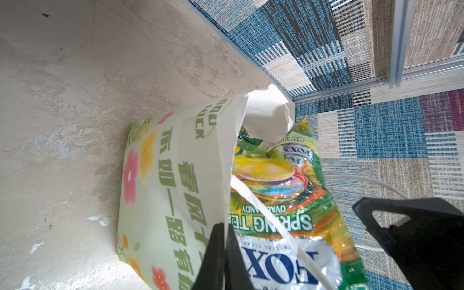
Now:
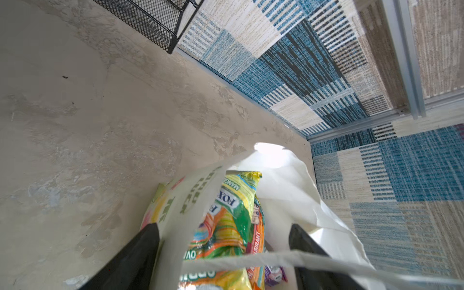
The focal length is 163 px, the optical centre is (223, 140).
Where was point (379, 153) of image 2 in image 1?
[353, 117]
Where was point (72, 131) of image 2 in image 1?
[67, 82]
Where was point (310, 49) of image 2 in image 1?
[314, 5]
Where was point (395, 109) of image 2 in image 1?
[376, 76]
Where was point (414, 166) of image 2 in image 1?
[377, 130]
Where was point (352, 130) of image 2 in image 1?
[335, 94]
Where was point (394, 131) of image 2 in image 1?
[369, 98]
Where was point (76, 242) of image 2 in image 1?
[92, 188]
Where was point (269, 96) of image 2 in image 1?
[264, 52]
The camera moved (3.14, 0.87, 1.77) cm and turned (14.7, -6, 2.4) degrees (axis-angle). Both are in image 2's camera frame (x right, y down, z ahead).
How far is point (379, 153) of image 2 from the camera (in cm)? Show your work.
Same point in image 1: (353, 117)
Lens distortion: small
Without the rotation = (353, 117) rotated by (-14.7, 6, -2.4) degrees = (382, 153)
Shift in x = 382 - 379 = 3 px, too small to triangulate
Depth by eye ≈ 64.7 cm
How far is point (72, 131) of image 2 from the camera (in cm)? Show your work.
Same point in image 1: (67, 82)
Lens distortion: small
Without the rotation = (67, 82) rotated by (-14.7, 6, -2.4) degrees = (102, 134)
Shift in x = 102 - 72 = 30 px
Pixels from centre = 102 - 223 = -121 px
Depth = (focal length * move right - pixels from centre * move ahead) / shift = (163 * 3.14 - (-121) * 1.77) / 30 = (511.82 - (-214.17)) / 30 = 725.99 / 30 = 24.2 cm
